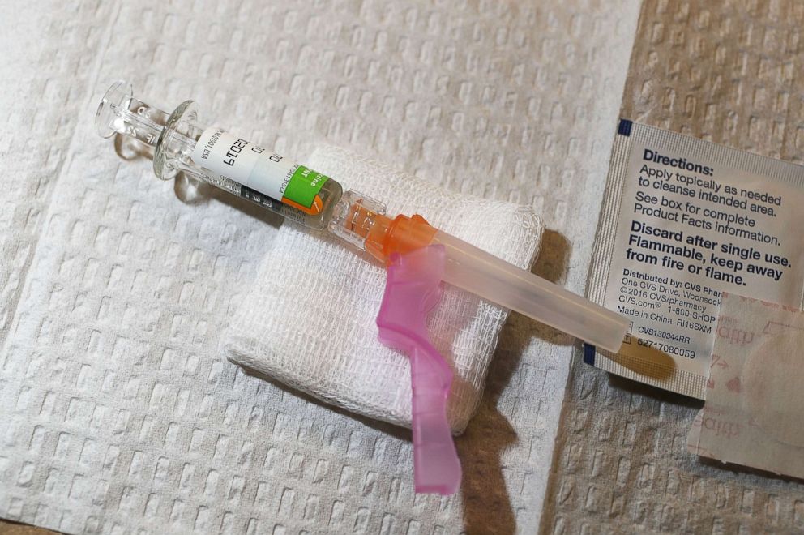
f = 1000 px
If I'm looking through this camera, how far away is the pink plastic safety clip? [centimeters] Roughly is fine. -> 20cm.
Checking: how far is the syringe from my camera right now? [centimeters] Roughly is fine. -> 21cm.
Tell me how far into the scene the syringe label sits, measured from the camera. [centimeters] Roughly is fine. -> 21cm.
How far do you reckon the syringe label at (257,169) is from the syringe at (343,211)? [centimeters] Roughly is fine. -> 2cm.
